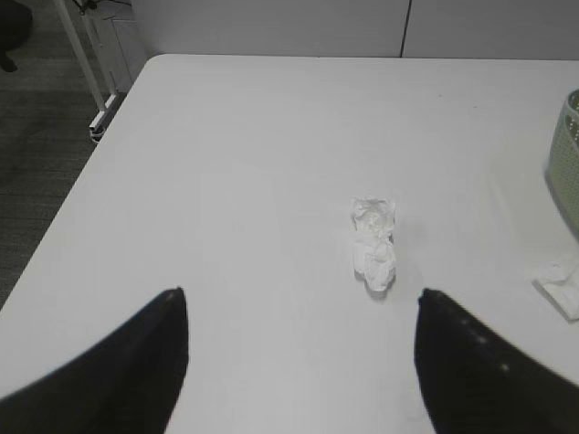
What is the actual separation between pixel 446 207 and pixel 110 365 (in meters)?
0.447

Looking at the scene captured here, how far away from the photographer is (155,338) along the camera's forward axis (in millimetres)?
97

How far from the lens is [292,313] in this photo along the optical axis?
0.399 metres

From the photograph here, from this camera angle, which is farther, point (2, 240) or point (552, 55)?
point (2, 240)

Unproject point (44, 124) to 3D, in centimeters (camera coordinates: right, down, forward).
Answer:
(-88.5, -33.4, 163.2)

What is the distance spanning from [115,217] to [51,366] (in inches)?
6.44

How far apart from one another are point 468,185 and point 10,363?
47.3 cm

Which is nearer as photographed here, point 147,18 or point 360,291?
point 360,291

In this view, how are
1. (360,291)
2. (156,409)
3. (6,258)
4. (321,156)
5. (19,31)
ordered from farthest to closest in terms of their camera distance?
1. (19,31)
2. (6,258)
3. (321,156)
4. (360,291)
5. (156,409)

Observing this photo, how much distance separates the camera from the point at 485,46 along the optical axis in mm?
656

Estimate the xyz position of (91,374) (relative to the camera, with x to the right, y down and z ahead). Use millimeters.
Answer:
(-34, 27, 79)

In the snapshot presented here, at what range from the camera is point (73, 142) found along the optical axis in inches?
61.11

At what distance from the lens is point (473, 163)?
52.6 centimetres

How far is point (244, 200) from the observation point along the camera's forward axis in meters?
0.494

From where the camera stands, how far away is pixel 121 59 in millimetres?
1476

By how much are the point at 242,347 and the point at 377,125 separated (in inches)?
13.37

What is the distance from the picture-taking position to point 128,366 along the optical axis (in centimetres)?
8.4

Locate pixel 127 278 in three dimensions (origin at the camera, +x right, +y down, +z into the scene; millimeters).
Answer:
(-153, 58, 429)

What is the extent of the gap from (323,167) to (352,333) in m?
0.212

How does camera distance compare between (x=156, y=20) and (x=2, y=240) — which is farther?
(x=2, y=240)

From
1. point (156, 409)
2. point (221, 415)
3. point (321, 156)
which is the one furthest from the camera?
point (321, 156)

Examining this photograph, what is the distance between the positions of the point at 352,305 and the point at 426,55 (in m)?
0.447

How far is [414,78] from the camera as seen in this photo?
655 mm
